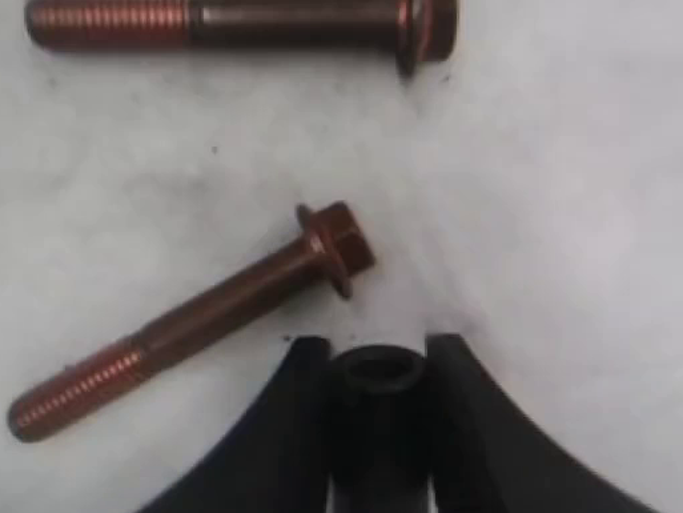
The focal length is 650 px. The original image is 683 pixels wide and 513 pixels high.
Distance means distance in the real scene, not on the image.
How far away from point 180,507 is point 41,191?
8.5 cm

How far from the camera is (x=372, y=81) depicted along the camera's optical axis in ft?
0.451

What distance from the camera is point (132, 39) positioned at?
12.0 centimetres

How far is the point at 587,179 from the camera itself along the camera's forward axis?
15.1 cm

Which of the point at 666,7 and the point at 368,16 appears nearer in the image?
the point at 368,16

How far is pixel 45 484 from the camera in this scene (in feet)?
0.487

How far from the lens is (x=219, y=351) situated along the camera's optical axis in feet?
0.483

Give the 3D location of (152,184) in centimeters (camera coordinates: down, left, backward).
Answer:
(-1.5, 3.9, -13.6)

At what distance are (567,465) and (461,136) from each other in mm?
84

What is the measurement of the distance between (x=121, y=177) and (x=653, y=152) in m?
0.120

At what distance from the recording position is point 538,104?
14.5 cm

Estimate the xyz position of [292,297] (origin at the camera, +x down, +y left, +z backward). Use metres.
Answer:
(0.009, 0.011, -0.146)

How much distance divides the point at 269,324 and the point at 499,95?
0.072 m

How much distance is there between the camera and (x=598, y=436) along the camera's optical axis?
0.167 metres

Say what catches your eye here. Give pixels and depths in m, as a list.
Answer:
- sleeve [377,379]: 0.114 m

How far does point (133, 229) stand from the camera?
0.138m

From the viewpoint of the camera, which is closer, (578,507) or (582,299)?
(578,507)

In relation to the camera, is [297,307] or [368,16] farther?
[297,307]
